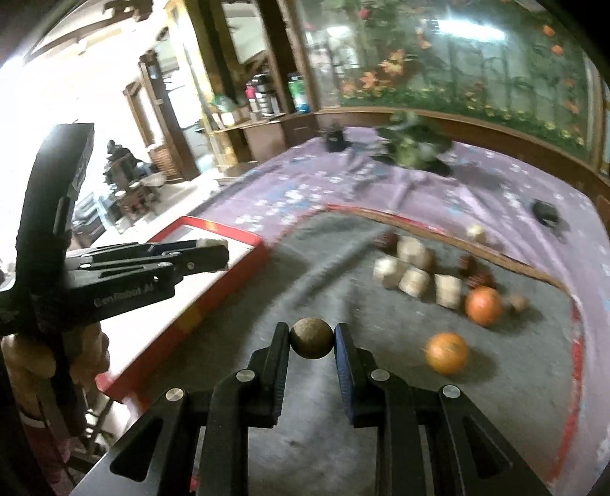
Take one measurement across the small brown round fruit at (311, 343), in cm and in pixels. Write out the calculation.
Actual span ≈ 2.1 cm
Edges: (311, 318), (311, 359)
Span in pixels = 359 − 318 = 41 px
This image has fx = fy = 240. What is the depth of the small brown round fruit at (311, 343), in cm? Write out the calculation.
Distance = focal length × actual span ÷ span in pixels = 240 × 2.1 ÷ 41 = 12.3 cm
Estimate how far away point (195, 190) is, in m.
2.877
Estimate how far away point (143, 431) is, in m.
0.046
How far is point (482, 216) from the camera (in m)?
0.266
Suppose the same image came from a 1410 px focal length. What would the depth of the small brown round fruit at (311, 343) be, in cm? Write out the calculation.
Distance = focal length × actual span ÷ span in pixels = 1410 × 2.1 ÷ 41 = 72.2 cm
